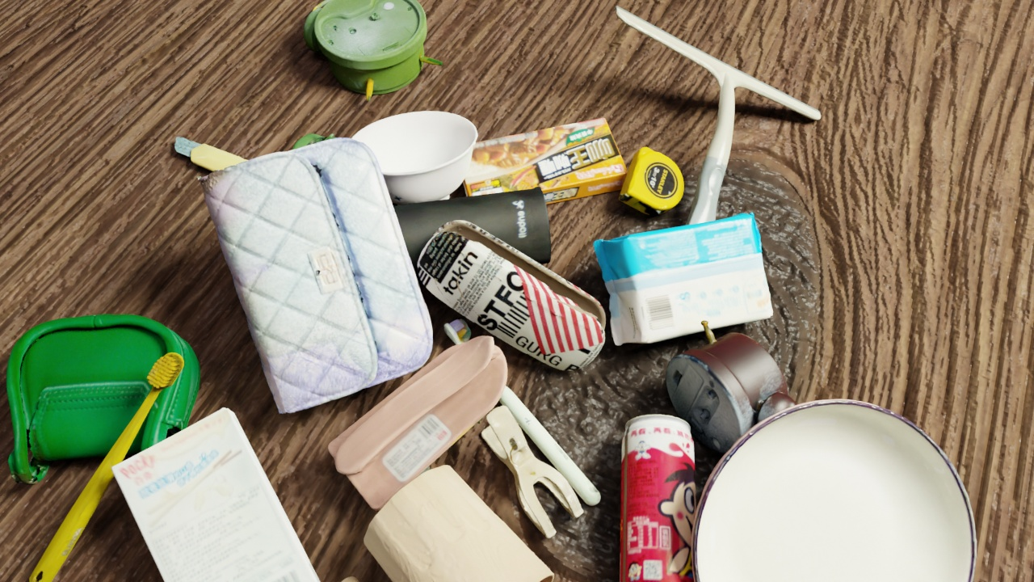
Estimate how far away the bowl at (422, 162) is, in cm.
68.3
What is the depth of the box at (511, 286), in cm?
61.0
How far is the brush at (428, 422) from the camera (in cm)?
54.9
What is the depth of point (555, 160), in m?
0.70
